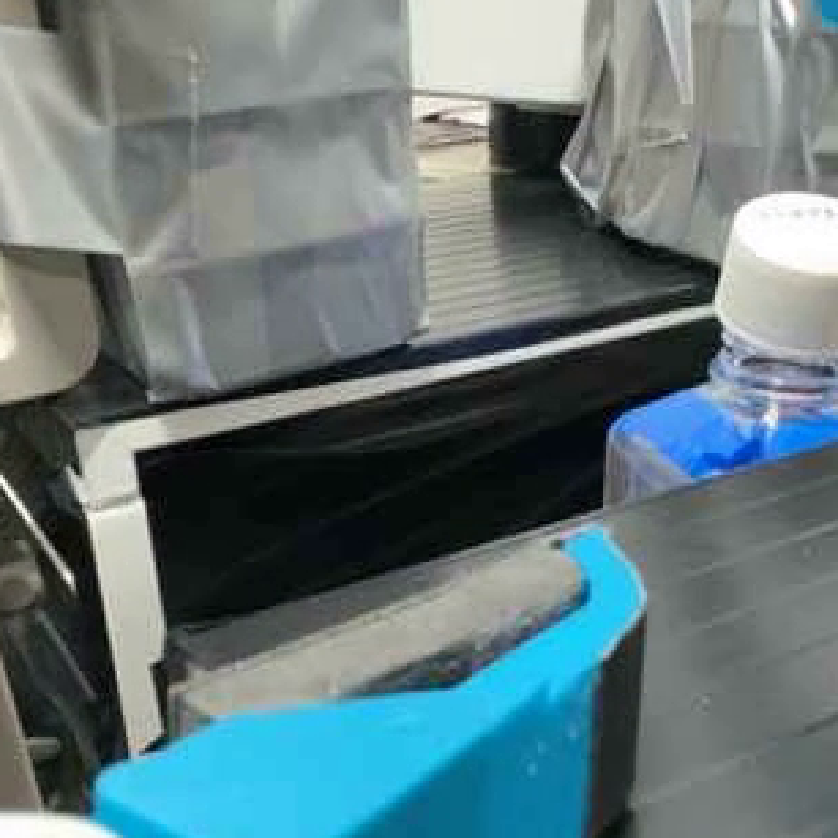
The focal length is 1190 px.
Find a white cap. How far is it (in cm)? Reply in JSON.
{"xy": [809, 255], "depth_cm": 27.5}
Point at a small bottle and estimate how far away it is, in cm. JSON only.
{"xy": [784, 391], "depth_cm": 29.9}
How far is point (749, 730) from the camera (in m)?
0.174
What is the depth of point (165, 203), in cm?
29.3
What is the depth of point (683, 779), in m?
0.164
